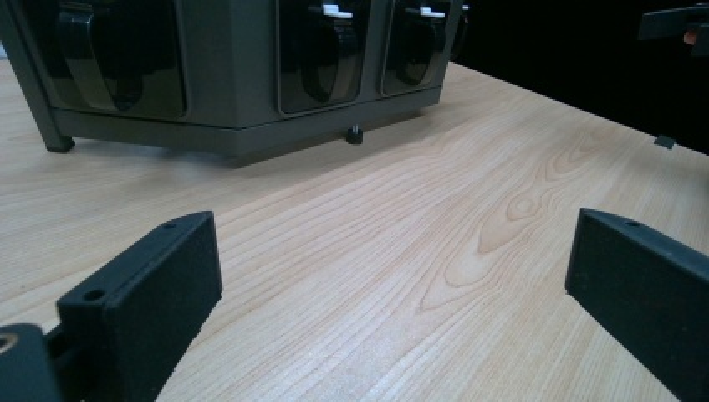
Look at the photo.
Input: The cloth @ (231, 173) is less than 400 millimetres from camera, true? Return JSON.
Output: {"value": null}
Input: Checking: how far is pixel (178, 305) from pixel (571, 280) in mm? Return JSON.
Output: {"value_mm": 97}
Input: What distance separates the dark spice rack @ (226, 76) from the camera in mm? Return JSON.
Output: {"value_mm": 224}
